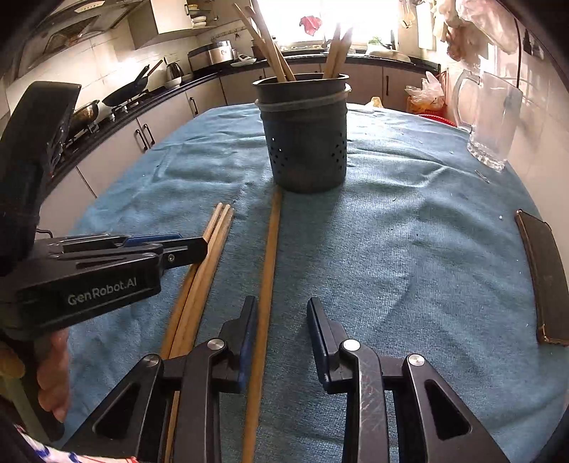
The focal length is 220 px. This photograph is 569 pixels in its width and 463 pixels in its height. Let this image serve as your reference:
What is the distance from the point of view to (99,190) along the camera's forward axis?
71.2 centimetres

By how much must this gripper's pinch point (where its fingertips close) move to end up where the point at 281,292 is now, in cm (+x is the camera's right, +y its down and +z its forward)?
(-0.1, -0.6, 1.2)

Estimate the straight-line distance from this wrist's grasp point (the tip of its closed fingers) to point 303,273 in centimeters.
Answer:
3.0

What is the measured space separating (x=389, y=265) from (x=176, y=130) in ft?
1.663

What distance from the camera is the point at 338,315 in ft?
0.413

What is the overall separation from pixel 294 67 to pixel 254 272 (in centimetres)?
140.0

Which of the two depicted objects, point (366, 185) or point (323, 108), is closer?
point (323, 108)

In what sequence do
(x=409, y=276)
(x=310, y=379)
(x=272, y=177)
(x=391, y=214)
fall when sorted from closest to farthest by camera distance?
(x=310, y=379), (x=409, y=276), (x=391, y=214), (x=272, y=177)

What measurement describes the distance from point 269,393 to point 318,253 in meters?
0.100

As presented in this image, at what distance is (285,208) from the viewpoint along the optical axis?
0.190 metres

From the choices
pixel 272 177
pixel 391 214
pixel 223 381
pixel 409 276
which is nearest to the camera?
pixel 223 381

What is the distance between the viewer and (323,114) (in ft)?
0.459

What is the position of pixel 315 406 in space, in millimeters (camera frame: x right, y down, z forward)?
(19, 86, 94)

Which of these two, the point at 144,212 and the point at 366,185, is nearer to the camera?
the point at 366,185

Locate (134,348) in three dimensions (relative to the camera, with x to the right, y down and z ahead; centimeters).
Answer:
(-11.0, 7.7, 12.4)

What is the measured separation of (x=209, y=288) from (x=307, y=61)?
4.579 feet

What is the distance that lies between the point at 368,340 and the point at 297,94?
0.551 feet

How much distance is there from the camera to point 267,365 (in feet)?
0.369

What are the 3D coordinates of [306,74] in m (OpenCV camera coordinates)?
(0.025, -0.169, 0.166)

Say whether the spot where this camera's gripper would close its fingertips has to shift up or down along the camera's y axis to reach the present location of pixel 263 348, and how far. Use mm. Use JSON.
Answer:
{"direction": "down", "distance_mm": 23}

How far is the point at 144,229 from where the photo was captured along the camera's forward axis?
205 millimetres

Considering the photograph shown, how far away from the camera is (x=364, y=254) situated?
0.491 ft

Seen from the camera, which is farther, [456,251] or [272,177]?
[272,177]

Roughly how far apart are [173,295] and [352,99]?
1.396 meters

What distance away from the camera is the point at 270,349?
4.68 inches

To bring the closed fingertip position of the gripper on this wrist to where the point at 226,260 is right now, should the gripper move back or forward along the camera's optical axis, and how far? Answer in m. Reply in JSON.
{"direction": "forward", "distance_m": 0.034}

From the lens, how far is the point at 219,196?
21.5cm
